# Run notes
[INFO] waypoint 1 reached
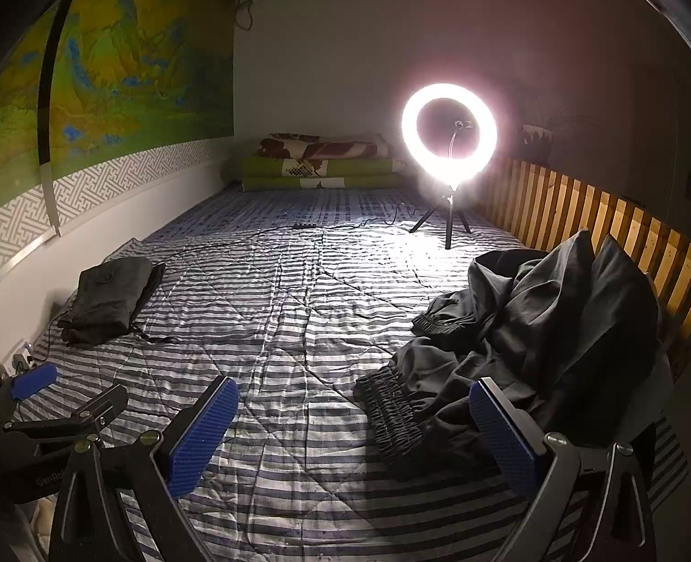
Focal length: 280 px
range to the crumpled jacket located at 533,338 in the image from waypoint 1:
10 inches
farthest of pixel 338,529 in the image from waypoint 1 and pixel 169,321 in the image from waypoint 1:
pixel 169,321 in the image from waypoint 1
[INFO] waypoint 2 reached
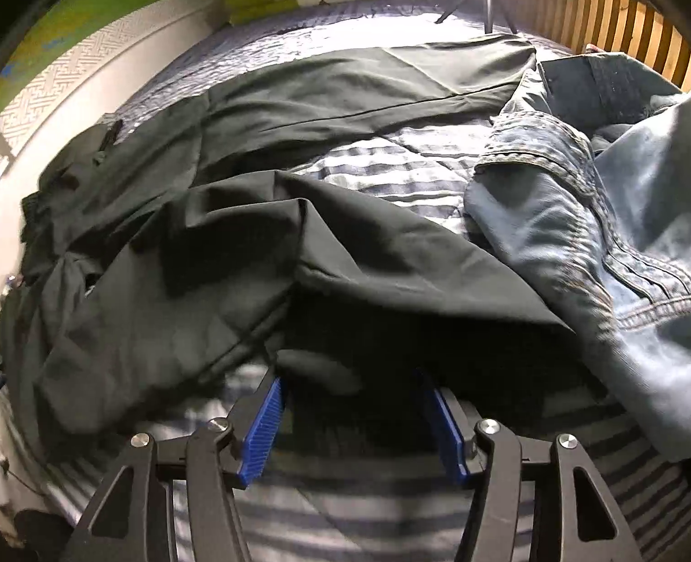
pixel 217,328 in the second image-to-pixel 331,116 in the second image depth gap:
3 inches
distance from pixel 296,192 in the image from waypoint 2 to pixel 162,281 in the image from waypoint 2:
4 inches
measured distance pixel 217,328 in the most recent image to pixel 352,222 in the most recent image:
3 inches
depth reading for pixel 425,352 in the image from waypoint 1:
13 inches
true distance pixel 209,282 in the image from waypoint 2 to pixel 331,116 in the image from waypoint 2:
6 inches
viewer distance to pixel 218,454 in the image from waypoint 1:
10 inches
